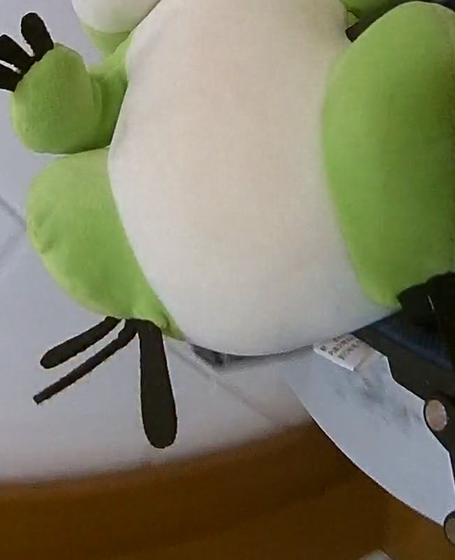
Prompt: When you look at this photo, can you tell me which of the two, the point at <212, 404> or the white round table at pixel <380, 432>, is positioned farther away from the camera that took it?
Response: The point at <212, 404>, it's more distant.

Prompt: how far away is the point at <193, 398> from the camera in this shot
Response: Approximately 74.4 cm.

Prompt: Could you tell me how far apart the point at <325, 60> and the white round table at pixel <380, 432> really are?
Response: Around 58.0 cm, point to point.

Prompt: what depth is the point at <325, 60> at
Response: The point at <325, 60> sits about 7.8 cm away.

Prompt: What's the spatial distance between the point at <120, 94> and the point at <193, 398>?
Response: The distance is about 69.0 cm.

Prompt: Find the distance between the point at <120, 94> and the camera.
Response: It's 10.7 cm away.

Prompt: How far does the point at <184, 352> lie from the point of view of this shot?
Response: That's 72.9 cm.

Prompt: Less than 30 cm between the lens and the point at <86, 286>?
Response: yes

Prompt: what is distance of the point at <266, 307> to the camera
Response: Maybe 8.9 cm.

